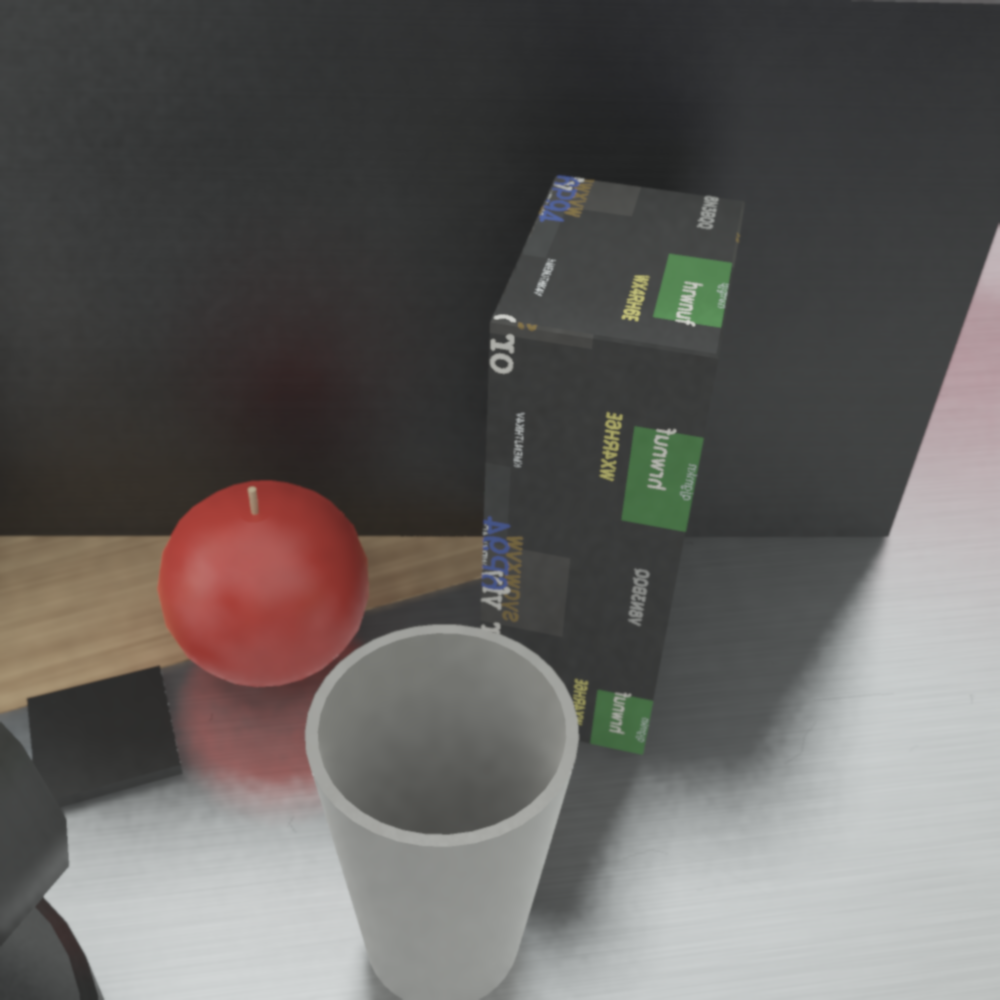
In the depth comparison of the tile at (103, 736) and point (751, 477), the closer one is the tile at (103, 736).
The cup at (442, 771) has a depth from the camera of 34.0 cm.
Along the camera's viewing axis, point (870, 452) is 46.1 cm out.
Point (521, 849) sits 27.6 cm from the camera.
Straight-line distance, the cup at (442, 771) to point (870, 452): 22.7 cm.
The camera sees the box at (601, 435) at a depth of 31.7 cm.
